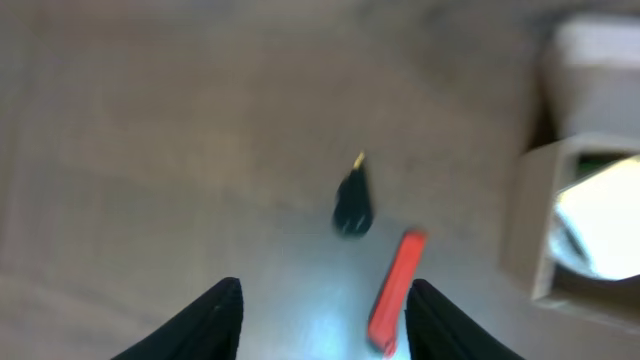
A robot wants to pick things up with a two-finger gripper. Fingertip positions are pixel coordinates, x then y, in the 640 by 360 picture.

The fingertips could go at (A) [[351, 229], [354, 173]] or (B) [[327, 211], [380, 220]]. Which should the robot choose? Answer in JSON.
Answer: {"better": "B", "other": "too_narrow"}

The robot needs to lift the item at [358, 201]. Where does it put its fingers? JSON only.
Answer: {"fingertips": [[326, 203], [380, 198]]}

